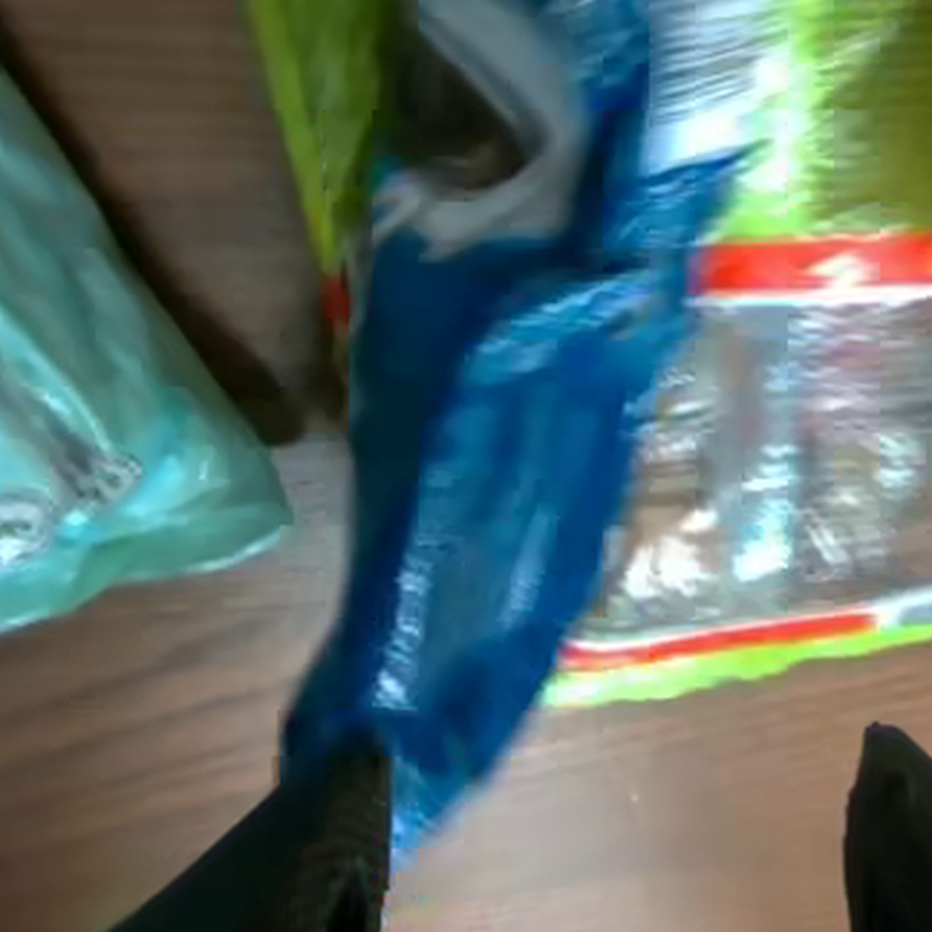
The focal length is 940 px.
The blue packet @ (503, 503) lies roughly 33 millimetres from the fingertips.
